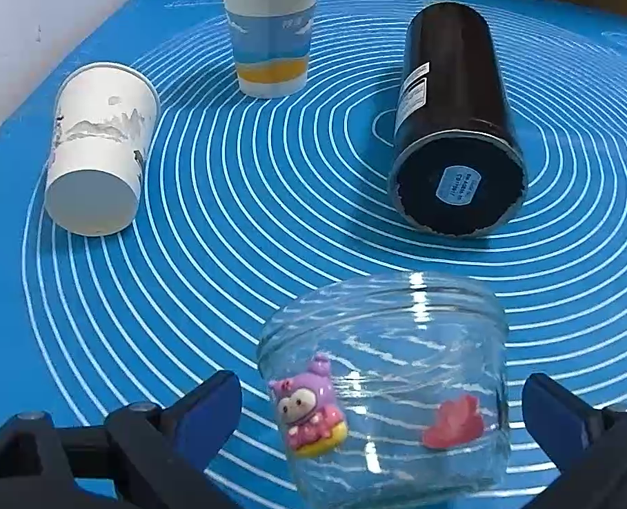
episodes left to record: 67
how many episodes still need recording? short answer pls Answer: 67 episodes
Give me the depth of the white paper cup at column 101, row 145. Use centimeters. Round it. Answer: approximately 24 centimetres
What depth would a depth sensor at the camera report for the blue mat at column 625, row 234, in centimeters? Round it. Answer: approximately 26 centimetres
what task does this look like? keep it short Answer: probably picking up the glass jar
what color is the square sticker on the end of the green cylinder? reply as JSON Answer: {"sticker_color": "light blue", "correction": "the cylinder is black, not green"}
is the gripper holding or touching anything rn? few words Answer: not clearly, jaws open around glass jar
